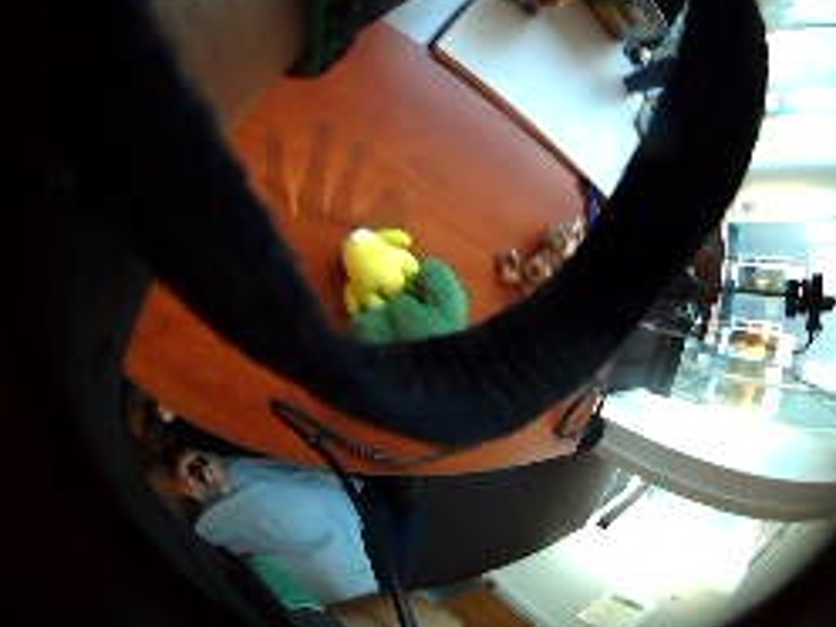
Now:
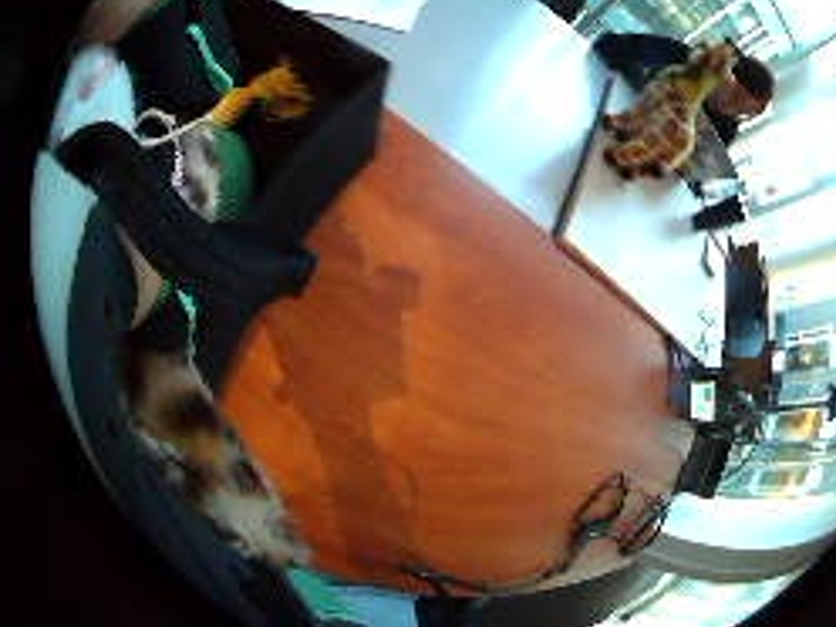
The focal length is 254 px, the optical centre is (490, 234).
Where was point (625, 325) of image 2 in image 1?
[526, 149]
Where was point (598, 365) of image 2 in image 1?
[488, 182]
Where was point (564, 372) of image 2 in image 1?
[440, 180]
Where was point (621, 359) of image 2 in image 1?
[523, 184]
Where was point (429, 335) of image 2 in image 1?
[286, 131]
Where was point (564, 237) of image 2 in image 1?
[440, 48]
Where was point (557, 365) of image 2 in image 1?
[430, 171]
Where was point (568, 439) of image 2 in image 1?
[452, 262]
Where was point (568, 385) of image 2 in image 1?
[445, 196]
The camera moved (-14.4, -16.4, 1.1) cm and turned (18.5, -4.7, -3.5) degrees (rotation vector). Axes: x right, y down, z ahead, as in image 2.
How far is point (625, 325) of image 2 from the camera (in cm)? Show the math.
Match in image 1: (526, 149)
Lens distortion: too large to triangulate
Depth by eye: about 40.8 cm
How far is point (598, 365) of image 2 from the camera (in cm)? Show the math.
Match in image 1: (488, 182)
Lens distortion: too large to triangulate
Depth by eye: about 35.8 cm
